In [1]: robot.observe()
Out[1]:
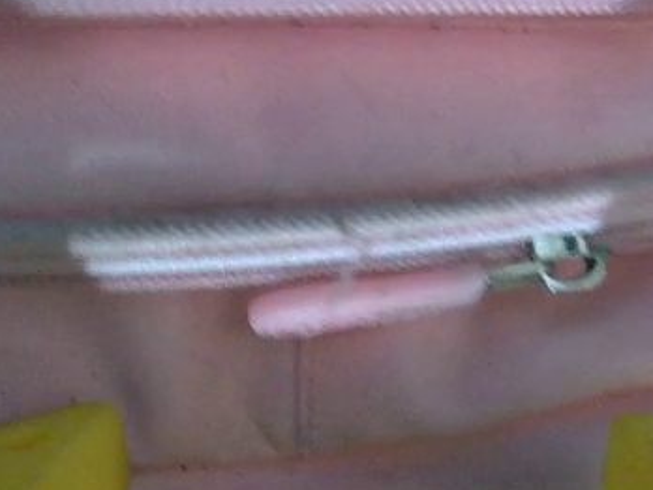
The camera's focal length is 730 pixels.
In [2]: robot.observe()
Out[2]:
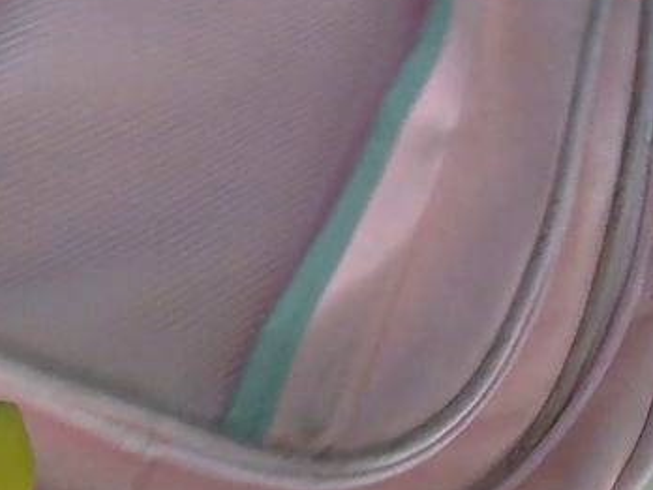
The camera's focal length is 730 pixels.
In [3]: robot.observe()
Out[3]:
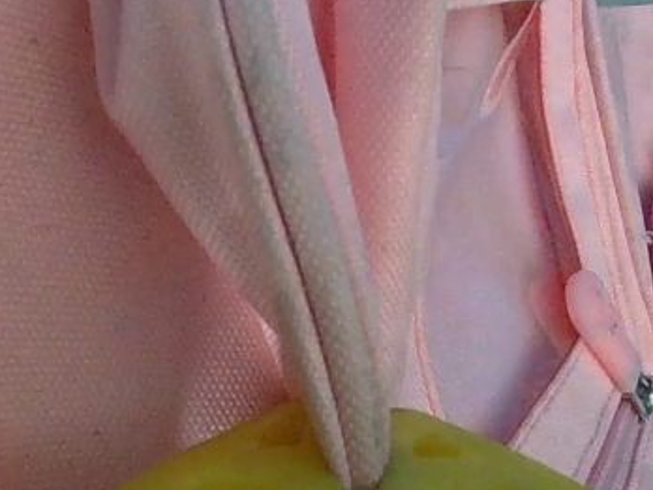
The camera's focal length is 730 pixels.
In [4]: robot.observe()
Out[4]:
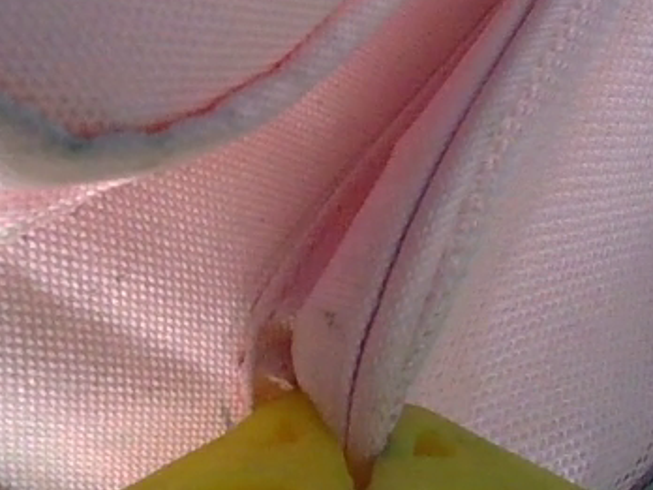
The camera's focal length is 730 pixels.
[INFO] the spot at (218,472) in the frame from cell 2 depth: 5.9 inches
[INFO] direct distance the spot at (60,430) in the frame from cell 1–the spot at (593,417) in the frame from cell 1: 2.8 inches
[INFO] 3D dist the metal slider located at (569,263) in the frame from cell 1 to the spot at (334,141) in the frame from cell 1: 1.4 inches
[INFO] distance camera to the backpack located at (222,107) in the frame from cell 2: 6.8 inches
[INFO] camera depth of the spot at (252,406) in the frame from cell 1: 3.9 inches
